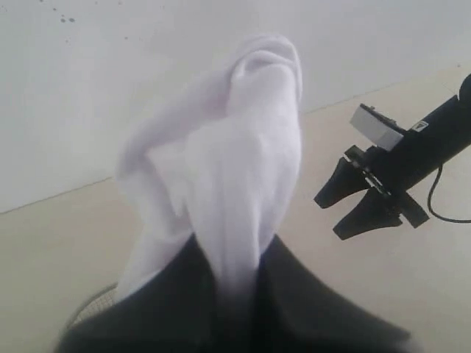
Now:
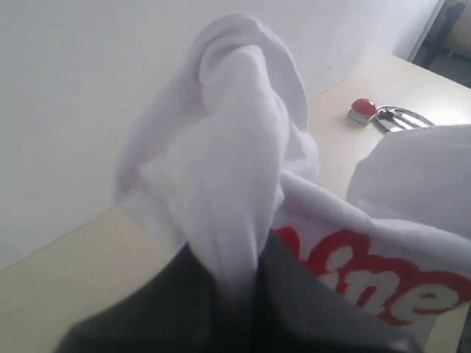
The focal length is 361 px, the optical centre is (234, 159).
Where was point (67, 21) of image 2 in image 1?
out of view
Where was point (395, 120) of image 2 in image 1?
out of view
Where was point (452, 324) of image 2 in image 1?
out of view
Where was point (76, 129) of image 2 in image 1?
[285, 21]
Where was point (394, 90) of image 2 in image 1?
out of view
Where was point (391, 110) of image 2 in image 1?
out of view
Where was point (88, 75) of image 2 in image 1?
out of view
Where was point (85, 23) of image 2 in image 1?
out of view
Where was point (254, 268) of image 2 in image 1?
moved
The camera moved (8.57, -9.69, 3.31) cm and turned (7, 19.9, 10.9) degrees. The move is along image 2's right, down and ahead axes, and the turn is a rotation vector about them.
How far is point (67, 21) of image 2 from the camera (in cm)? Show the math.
Match in image 1: out of view, so can't triangulate
Depth by eye ≈ 48.1 cm
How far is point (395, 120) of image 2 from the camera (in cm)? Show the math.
Match in image 1: out of view, so can't triangulate
Depth by eye ≈ 133.4 cm
